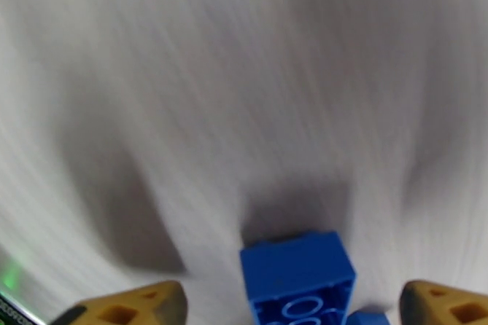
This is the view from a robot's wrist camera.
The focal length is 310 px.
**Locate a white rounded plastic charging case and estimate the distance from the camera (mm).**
I'd need a view that shows the white rounded plastic charging case, and this one doesn't.

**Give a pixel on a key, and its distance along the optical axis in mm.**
I'd need a view that shows the key, and this one doesn't.

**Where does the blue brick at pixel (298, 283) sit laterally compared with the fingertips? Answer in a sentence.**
Laterally, the blue brick at pixel (298, 283) lies away from the gripper tips by 1 mm to the right.

